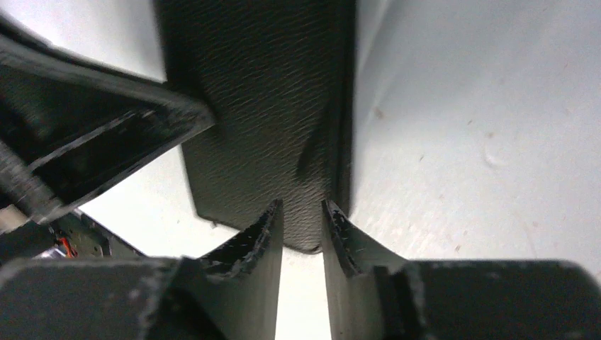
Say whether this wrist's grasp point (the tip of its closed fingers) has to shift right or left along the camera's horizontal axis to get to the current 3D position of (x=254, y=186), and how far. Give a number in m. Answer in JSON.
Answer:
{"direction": "left", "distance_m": 0.028}

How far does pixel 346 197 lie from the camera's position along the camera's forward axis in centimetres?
17.6

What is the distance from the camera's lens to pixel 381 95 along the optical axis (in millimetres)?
145

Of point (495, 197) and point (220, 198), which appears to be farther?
point (220, 198)

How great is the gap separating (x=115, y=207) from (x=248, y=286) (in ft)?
0.980

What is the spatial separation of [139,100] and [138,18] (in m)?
0.079

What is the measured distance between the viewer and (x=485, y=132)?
13.3 cm

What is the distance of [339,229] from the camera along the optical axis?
0.339 ft

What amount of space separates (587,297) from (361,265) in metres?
0.044

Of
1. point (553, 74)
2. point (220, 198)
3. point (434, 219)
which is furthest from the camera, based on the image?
point (220, 198)

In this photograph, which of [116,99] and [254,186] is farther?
[254,186]

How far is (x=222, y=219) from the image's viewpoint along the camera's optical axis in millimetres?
207

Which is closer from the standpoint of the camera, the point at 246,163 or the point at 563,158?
the point at 563,158

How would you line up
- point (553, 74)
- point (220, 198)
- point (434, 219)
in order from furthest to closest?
point (220, 198)
point (434, 219)
point (553, 74)

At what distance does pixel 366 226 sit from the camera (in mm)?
182

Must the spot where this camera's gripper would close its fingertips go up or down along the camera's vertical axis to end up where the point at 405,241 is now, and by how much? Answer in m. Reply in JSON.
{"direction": "down", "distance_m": 0.023}

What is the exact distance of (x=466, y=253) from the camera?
161 mm

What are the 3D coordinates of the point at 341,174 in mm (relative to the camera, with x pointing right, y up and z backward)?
(21, -2, -166)

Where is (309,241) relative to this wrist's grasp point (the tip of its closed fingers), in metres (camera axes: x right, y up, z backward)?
(0.005, -0.028, -0.045)

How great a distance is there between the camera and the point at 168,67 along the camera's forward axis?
176 millimetres

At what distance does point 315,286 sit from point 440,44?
17.7cm

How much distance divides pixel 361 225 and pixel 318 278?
0.062 meters

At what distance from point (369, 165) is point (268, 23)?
3.41 inches

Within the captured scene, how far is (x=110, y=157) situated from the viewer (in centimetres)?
14.6

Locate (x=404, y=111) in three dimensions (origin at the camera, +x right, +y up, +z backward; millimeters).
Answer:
(48, 28, -144)

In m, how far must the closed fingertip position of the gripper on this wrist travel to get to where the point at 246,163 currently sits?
0.046

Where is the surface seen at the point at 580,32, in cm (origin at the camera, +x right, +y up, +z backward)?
(9.7, 4.9, -10.6)
